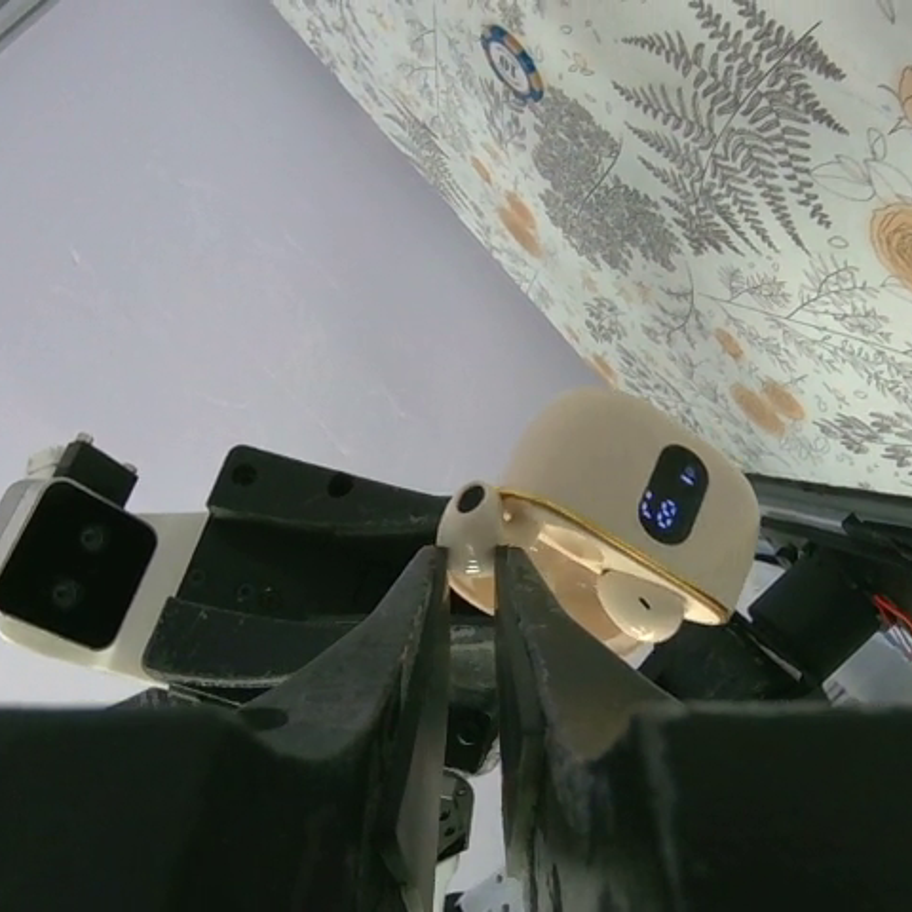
### need to line the fingers up with the earbud at (645,607), which way, left or right?
For the earbud at (645,607), it's right.

